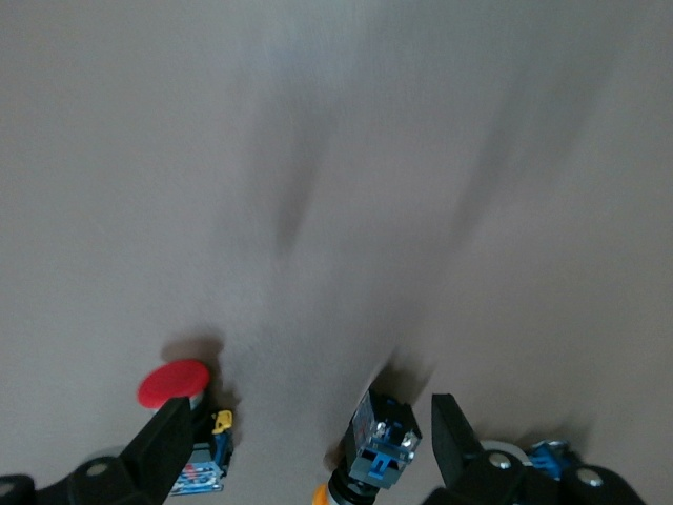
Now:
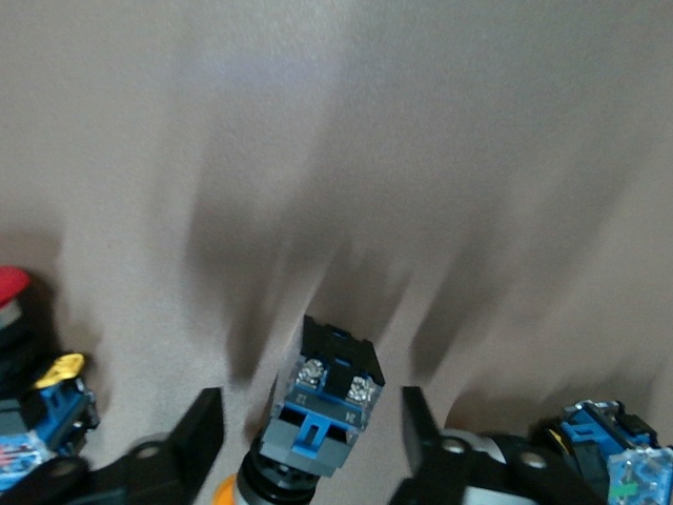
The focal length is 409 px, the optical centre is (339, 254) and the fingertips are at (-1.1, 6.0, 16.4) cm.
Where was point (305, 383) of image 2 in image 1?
[377, 437]
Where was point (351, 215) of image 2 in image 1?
[399, 331]
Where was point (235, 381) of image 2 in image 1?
[322, 427]
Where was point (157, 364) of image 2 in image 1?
[275, 416]
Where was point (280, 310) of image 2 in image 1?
[353, 387]
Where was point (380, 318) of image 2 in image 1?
[415, 389]
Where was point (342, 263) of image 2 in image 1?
[392, 361]
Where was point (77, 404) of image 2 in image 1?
[225, 440]
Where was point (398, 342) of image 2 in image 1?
[426, 403]
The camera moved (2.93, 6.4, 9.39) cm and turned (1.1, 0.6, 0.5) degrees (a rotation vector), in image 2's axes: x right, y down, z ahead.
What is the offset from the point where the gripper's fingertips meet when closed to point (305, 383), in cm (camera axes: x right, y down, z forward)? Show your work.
Match in image 1: (377, 437)
Lens distortion: small
Corrected for the turn = (377, 437) rotated by (-1.1, -0.6, -0.5) degrees = (375, 446)
Shift in x = 375 - 305 = 70 px
Pixels from centre = 375 - 339 = 36 px
Depth = (focal length × move right - pixels from centre × move ahead) / shift = (409 × 2.93 - 36 × 9.39) / 70 = (1198.37 - 338.04) / 70 = 860.33 / 70 = 12.3 cm
Right of the camera = (x - centre x) × depth / focal length = (305 - 339) × 12.3 / 409 = -1.0 cm
Down from the camera = (y - centre y) × depth / focal length = (383 - 254) × 12.3 / 409 = 3.9 cm
From the fingertips = (right, down, depth) - fingertips = (-1.0, 3.9, 12.3) - (-1.1, 6.0, 16.4) = (0.1, -2.1, -4.1) cm
Between the fingers? no
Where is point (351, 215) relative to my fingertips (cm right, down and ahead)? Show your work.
Match in image 1: (399, 331)
Lens distortion: small
Corrected for the turn = (399, 331) rotated by (-1.1, -0.6, -0.5) degrees = (396, 339)
Shift in y = 339 - 215 = 124 px
Pixels from centre = 339 - 254 = 85 px
Depth = (focal length × move down - pixels from centre × move ahead) / shift = (409 × 6.4 - 85 × 9.39) / 124 = (2617.6 - 798.15) / 124 = 1819.45 / 124 = 14.7 cm
Right of the camera = (x - centre x) × depth / focal length = (351 - 339) × 14.7 / 409 = 0.4 cm
Down from the camera = (y - centre y) × depth / focal length = (215 - 254) × 14.7 / 409 = -1.4 cm
From the fingertips = (right, down, depth) - fingertips = (0.4, -1.4, 14.7) - (-1.1, 6.0, 16.4) = (1.5, -7.4, -1.7) cm
Between the fingers? no
